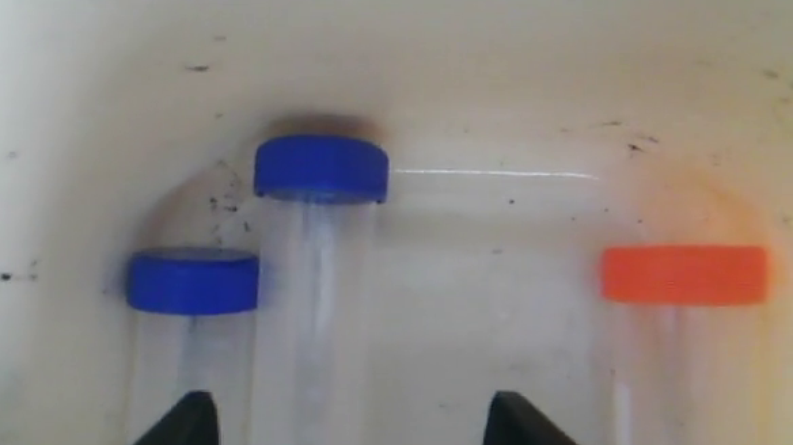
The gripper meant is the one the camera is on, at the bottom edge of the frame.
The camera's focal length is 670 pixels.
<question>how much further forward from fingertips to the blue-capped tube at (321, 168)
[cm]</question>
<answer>5.3 cm or so.</answer>
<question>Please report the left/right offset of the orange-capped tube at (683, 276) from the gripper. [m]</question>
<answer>Something like 0.079 m to the right.</answer>
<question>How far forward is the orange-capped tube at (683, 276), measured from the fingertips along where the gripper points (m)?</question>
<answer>About 0.047 m along the axis.</answer>
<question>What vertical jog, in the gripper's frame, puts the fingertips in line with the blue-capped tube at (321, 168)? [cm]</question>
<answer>Go 3.8 cm up.</answer>
